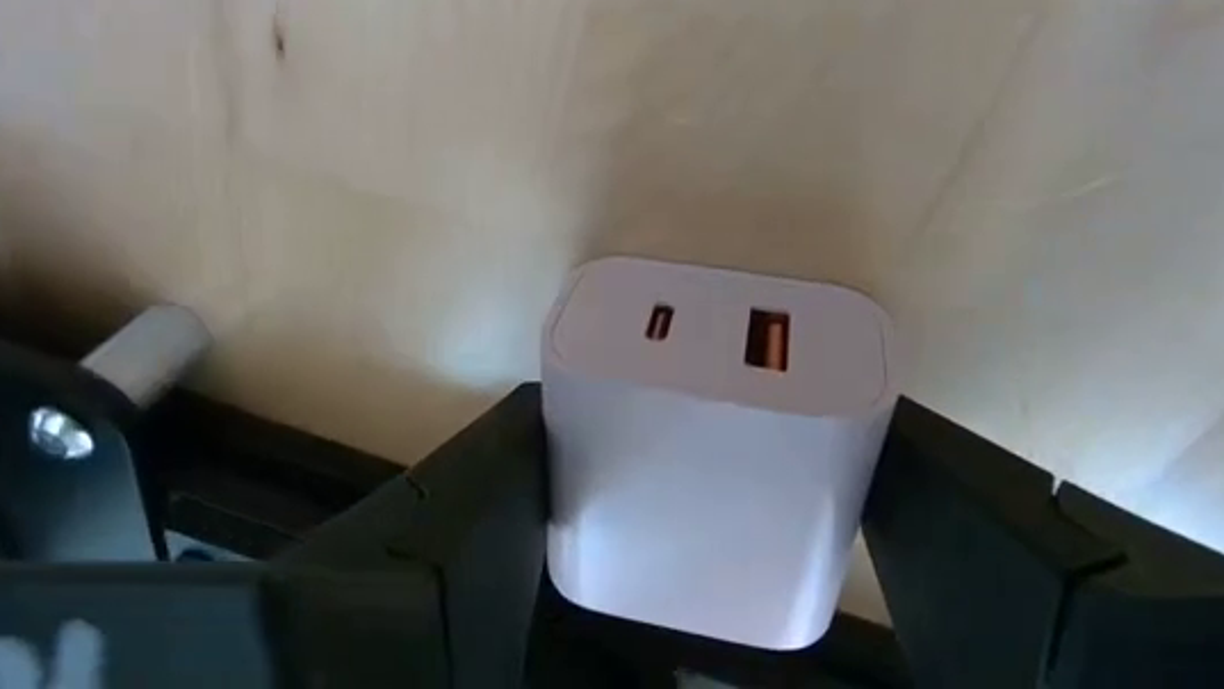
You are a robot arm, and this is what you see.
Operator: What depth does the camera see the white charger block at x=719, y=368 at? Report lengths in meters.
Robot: 0.084m
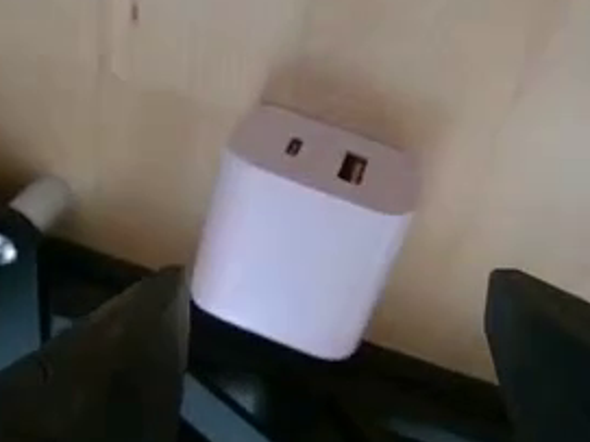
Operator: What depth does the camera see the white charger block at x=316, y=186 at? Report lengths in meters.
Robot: 0.145m
